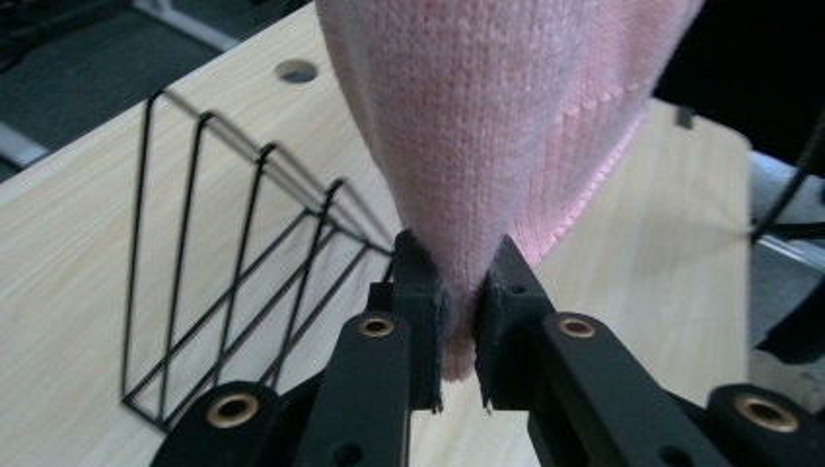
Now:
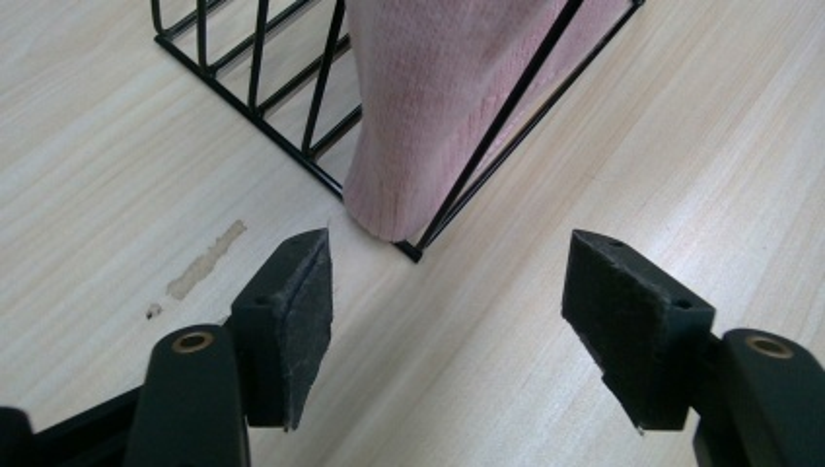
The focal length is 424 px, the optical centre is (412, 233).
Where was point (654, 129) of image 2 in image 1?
hidden
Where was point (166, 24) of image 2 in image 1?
[132, 382]
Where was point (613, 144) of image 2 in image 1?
[466, 414]
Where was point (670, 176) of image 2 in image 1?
[506, 430]
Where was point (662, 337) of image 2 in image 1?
on the gripper
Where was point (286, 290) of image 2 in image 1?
on the gripper
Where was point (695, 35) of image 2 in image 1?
hidden
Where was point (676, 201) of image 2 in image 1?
[513, 450]
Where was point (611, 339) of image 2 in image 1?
on the gripper
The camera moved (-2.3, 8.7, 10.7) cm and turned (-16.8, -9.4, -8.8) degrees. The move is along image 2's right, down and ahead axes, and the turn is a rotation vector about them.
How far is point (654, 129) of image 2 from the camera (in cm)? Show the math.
Match in image 1: hidden, so can't triangulate
Depth ≈ 20.5 cm
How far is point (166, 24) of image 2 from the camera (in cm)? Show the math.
Match in image 1: (132, 382)
Lens distortion: small
Without the rotation = (132, 382) rotated by (16.8, 9.4, 8.8) degrees = (224, 212)
Disparity in y = 212 − 24 = 188 px
Pixels from centre = 212 − 233 = -21 px
Depth = (focal length × move down − pixels from centre × move ahead) ÷ disparity = (424 × 8.7 − (-21) × 10.7) ÷ 188 = (3688.8 − (-224.7)) ÷ 188 = 3913.5 ÷ 188 = 20.8 cm
